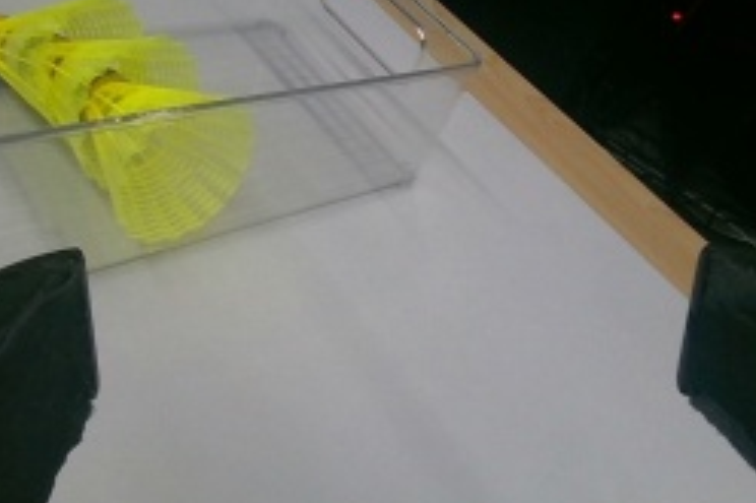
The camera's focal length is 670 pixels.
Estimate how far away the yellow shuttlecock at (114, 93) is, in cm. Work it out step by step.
Real span: about 11.3 cm
Edges: (39, 10), (220, 208)
Span in pixels = sqrt((220 - 39)^2 + (208 - 10)^2) = 268 px
Distance from the camera = focal length * real span / span in pixels = 670 * 11.3 / 268 = 28.3 cm
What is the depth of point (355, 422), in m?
0.245
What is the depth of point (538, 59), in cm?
147.1
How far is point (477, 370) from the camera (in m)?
0.280
